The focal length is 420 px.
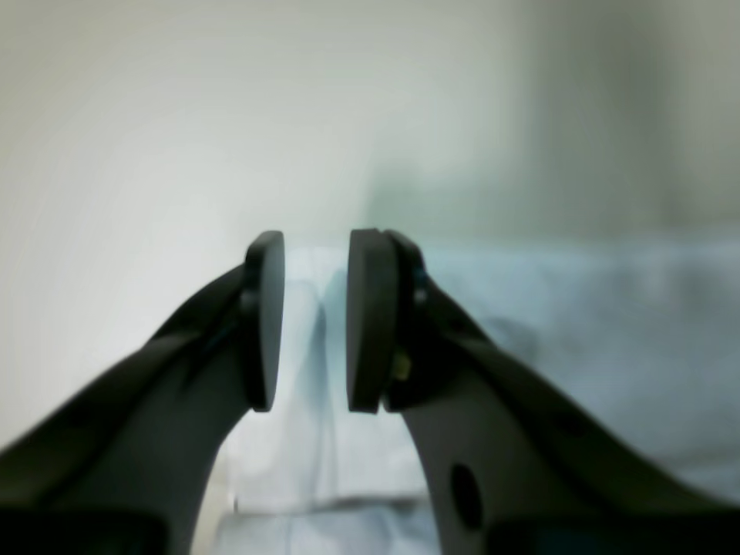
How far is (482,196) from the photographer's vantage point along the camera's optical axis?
0.199 m

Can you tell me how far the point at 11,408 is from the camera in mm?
186

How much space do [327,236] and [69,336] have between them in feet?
0.435

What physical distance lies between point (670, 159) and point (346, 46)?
0.155m

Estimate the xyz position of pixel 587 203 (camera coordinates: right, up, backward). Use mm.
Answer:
(99, 34, -201)

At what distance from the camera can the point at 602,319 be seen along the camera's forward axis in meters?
0.197

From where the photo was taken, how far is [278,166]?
192 mm

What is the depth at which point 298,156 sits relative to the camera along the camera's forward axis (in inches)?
7.57

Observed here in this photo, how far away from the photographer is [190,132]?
0.188 meters

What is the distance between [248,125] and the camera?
0.622 ft

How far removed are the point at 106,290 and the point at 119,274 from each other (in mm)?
10

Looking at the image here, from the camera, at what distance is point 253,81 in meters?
0.188

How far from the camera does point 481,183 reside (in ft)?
0.652

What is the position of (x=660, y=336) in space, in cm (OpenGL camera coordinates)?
(12.9, -2.6, -19.8)

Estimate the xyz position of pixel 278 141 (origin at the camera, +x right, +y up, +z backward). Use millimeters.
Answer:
(-43, 63, -191)

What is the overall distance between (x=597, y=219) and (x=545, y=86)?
64 mm

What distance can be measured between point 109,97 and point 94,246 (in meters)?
0.070

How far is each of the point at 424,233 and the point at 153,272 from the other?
129 mm
